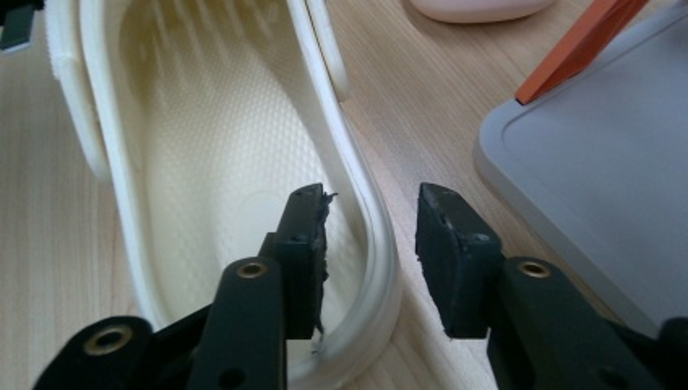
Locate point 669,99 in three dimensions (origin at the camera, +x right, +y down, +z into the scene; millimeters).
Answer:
(141, -41, 152)

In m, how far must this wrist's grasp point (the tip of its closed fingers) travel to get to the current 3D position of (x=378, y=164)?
0.058

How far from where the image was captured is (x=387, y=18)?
212mm

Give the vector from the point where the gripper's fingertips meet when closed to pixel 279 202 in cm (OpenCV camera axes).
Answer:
(-3.1, -0.4, 1.2)

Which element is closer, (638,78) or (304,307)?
(304,307)

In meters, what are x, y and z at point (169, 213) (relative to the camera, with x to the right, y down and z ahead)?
(-0.060, 0.007, 0.122)

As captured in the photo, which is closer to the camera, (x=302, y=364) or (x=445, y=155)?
(x=302, y=364)

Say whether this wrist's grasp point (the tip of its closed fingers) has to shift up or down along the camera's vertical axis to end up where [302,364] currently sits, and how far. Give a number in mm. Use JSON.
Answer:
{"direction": "down", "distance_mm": 33}

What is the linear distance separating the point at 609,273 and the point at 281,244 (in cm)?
12.1

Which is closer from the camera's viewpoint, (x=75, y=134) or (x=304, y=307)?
(x=304, y=307)

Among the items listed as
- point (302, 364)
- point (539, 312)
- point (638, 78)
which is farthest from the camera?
point (638, 78)

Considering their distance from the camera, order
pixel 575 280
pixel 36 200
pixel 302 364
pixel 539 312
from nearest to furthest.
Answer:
pixel 539 312
pixel 302 364
pixel 575 280
pixel 36 200

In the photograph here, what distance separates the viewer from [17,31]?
0.855 feet

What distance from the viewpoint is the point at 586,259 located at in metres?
0.128

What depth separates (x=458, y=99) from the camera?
0.580ft

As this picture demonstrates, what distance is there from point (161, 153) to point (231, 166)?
0.029m

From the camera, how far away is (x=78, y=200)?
0.597 feet

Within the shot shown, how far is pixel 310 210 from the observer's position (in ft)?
0.267

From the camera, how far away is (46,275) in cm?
16.4

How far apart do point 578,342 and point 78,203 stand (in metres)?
0.215

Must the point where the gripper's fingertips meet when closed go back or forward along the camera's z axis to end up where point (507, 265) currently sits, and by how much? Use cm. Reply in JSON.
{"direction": "back", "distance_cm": 4.3}

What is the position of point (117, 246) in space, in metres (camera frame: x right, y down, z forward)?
(-0.107, 0.024, 0.166)

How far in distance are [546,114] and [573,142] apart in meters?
0.017

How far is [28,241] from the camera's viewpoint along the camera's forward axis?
0.174 m

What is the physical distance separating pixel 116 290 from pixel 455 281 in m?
0.152

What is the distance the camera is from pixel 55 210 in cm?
18.1
